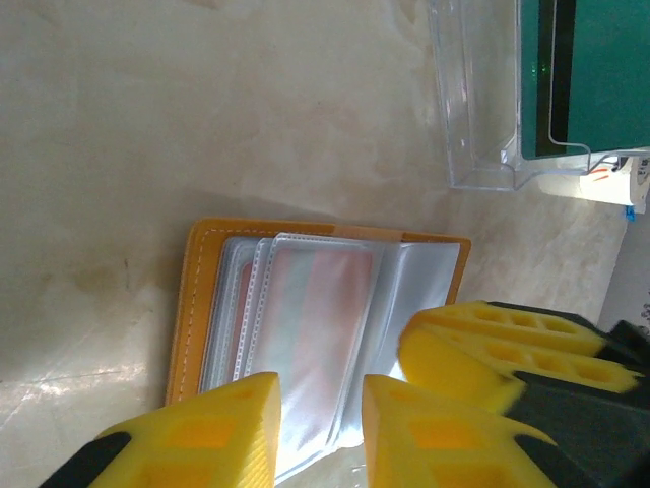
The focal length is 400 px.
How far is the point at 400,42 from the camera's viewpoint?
153 mm

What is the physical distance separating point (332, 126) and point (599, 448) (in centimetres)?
12.1

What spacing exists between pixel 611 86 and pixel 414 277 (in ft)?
0.372

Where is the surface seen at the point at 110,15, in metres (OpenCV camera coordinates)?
(-0.046, -0.052, 0.088)

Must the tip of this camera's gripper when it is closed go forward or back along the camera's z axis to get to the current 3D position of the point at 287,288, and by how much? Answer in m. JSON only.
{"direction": "forward", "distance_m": 0.036}

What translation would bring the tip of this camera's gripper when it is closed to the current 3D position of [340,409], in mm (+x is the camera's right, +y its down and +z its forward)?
(9, 35, 76)

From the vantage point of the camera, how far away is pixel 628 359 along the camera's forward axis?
12.9 cm

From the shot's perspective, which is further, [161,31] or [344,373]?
[344,373]

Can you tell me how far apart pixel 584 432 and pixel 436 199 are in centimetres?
11.9

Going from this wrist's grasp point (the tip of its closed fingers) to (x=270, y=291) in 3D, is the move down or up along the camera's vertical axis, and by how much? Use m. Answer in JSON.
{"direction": "up", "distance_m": 0.021}

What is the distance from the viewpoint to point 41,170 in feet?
0.283

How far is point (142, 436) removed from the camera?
0.206ft

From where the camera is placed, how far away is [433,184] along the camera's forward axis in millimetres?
191

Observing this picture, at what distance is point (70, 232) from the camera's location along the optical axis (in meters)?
0.093

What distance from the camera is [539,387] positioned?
0.331ft

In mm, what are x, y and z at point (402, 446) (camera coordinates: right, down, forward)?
(13, 30, 61)

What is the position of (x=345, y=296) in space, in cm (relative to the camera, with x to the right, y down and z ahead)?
(1.0, 1.9, 15.2)

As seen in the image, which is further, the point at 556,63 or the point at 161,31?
the point at 556,63

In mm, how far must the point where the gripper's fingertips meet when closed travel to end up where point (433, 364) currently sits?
46

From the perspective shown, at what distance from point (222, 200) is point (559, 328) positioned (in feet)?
0.411

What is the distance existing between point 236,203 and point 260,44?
1.83 inches

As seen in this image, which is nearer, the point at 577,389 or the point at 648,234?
the point at 577,389

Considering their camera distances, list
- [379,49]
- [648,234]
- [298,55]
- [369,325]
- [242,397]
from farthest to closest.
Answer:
[648,234] → [369,325] → [379,49] → [298,55] → [242,397]

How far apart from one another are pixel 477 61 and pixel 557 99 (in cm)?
4.0

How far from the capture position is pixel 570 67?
0.540 feet

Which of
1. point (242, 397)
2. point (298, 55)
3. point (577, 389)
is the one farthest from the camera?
point (298, 55)

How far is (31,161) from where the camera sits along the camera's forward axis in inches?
3.35
